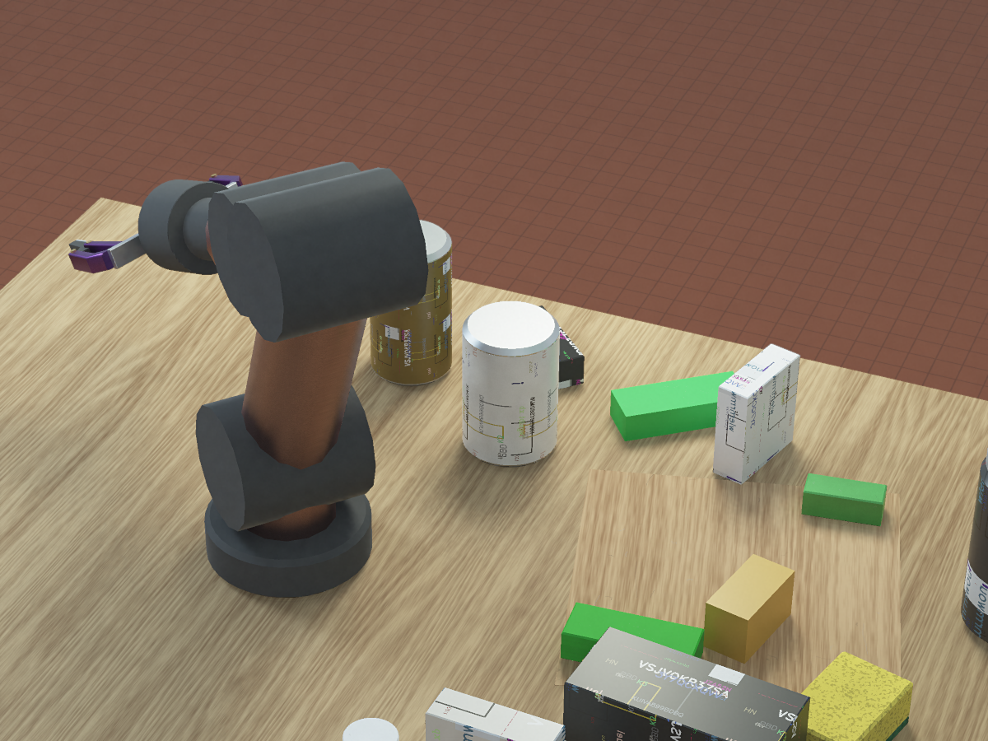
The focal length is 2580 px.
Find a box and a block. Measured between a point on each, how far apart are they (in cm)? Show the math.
Box: at (756, 413), depth ~ 194.7 cm
Block: at (748, 608), depth ~ 178.6 cm
Gap in the image plane ~ 13.4 cm
Depth gap = 194.7 - 178.6 = 16.1 cm
Distance = sqrt(gap in the image plane**2 + depth gap**2) = sqrt(13.4**2 + 16.1**2) = 20.9 cm
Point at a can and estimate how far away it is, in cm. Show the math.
Pixel: (510, 384)
Opposite edges: (510, 301), (510, 467)
Apparent size = 467 - 301 = 166 px
Actual size ~ 12.7 cm
Distance from the camera = focal length * actual size / apparent size = 2580 * 12.7 / 166 = 197.4 cm
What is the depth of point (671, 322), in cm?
330.0
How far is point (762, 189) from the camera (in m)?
3.581
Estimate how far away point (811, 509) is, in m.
1.935
